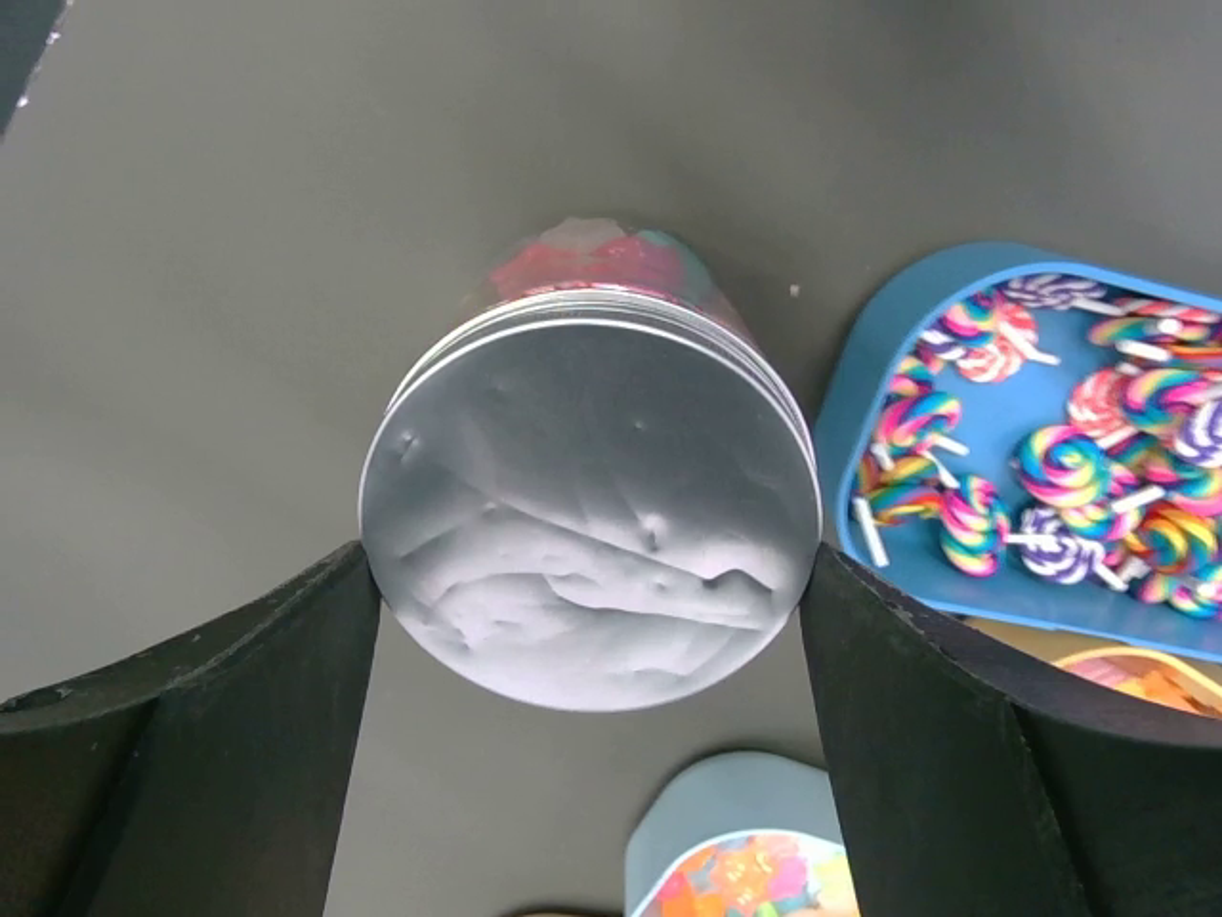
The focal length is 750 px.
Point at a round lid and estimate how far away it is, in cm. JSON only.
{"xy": [592, 497], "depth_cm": 12.4}
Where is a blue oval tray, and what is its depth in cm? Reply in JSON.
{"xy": [1003, 411], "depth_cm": 23.4}
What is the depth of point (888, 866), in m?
0.103
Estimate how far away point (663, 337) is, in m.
0.116
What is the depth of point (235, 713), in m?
0.087
